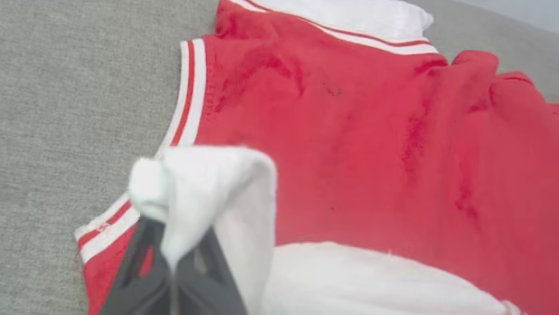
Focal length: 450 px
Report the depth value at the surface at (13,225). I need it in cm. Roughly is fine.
It's roughly 18 cm from the lens.
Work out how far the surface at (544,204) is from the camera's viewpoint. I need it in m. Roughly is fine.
Around 0.33 m.
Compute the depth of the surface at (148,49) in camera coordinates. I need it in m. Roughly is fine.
I'd say 0.27 m.
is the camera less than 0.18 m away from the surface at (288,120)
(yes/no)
no
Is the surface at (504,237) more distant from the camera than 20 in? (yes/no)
no
